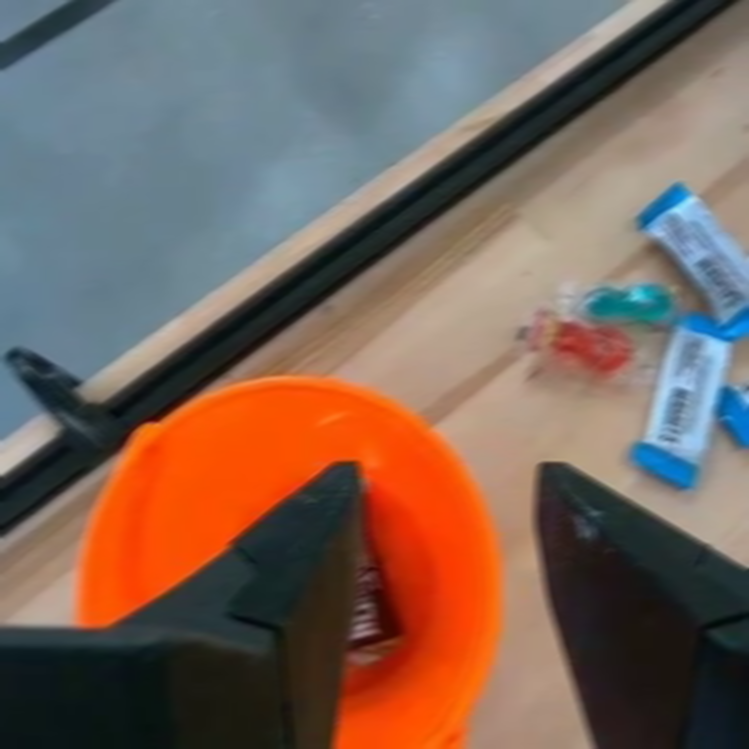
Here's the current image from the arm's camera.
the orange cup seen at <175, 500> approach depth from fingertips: 14.0 centimeters
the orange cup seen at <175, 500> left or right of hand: left
